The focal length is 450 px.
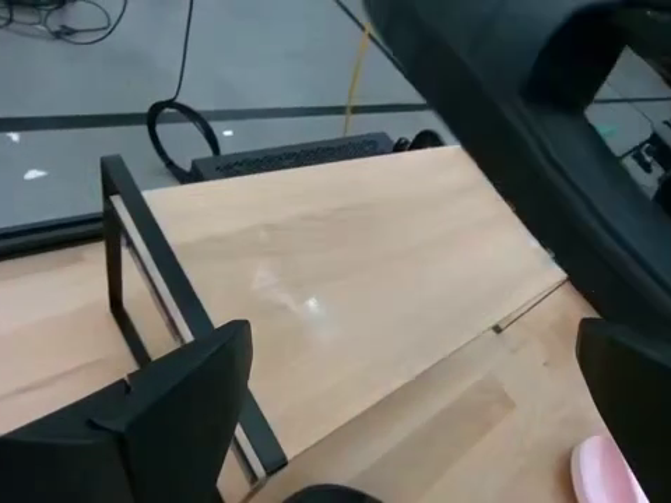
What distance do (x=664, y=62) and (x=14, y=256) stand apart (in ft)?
1.546

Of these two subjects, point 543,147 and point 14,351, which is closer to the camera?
point 543,147

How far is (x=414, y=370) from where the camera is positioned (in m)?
0.304

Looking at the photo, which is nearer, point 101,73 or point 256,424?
point 256,424

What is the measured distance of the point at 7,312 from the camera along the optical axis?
372 mm

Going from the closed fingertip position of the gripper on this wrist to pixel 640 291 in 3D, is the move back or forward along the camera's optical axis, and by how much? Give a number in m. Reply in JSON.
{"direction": "forward", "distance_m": 0.030}

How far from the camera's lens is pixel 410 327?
326mm

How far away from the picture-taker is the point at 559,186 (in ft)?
0.496

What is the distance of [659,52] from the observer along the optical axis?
0.557 ft

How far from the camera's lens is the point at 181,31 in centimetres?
231.6

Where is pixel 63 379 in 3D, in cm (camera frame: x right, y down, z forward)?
(-20.4, 9.7, 35.5)

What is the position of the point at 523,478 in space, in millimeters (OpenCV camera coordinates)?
(195, 236, 448)

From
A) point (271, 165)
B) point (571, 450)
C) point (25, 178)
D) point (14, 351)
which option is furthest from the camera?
point (25, 178)

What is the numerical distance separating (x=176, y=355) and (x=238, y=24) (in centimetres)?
284.2

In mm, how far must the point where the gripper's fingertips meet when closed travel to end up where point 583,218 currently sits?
82

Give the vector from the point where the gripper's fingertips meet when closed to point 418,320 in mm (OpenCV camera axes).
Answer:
(43, 31, 225)

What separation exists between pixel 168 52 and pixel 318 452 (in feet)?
7.273

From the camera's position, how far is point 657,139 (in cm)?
106.3

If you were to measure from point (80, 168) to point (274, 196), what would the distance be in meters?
1.465

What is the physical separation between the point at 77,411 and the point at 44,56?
2.206 m

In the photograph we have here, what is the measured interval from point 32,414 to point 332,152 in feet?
3.098

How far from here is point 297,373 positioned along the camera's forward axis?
0.270 meters

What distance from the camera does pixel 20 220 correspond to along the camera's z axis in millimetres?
1368

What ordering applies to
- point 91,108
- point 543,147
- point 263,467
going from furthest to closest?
point 91,108
point 263,467
point 543,147

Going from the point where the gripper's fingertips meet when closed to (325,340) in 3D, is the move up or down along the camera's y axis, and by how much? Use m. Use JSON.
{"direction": "down", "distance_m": 0.037}

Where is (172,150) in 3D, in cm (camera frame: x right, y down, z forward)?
(-59.7, -37.4, 172.9)

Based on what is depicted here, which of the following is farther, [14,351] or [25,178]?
[25,178]
